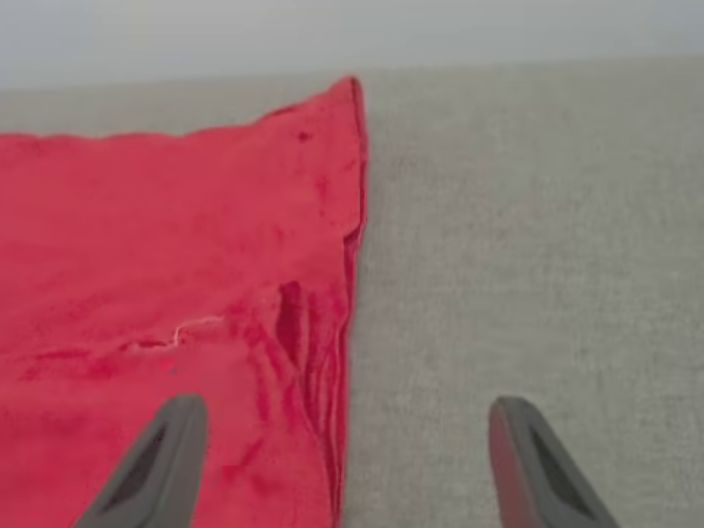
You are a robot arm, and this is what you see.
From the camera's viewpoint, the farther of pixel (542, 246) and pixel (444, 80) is pixel (444, 80).
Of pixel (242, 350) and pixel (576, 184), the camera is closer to pixel (242, 350).
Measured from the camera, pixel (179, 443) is 9 centimeters away.
